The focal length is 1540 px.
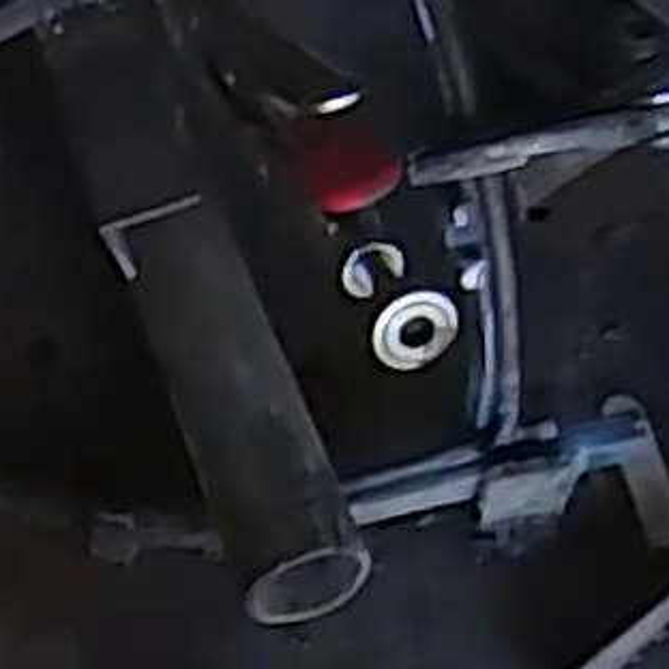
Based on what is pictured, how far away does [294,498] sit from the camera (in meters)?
0.378

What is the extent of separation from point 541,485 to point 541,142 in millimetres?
96

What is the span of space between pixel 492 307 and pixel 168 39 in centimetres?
10.5

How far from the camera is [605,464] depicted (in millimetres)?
414

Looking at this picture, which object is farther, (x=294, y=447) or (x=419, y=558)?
(x=419, y=558)

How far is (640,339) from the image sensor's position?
0.465 metres

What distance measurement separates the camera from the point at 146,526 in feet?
1.355

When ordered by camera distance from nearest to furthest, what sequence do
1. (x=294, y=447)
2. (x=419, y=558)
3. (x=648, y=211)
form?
(x=294, y=447) → (x=419, y=558) → (x=648, y=211)

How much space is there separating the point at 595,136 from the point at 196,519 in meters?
0.146

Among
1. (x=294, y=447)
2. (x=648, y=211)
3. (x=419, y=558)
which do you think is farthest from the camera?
(x=648, y=211)

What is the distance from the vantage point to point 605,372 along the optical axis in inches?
18.22

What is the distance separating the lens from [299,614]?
15.60 inches

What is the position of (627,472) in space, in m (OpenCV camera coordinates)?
(0.077, 0.036, 0.419)

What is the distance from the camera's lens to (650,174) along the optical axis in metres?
0.499

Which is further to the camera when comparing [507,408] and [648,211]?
[648,211]

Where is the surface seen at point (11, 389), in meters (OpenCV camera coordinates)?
(-0.093, 0.016, 0.444)

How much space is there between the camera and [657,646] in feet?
1.356

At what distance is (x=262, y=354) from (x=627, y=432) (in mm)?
97

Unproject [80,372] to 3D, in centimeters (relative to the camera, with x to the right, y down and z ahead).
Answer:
(-7.4, 1.1, 44.9)

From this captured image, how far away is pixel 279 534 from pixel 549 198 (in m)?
0.170

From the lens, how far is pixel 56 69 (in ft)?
1.295

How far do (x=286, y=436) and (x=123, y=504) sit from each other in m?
0.052
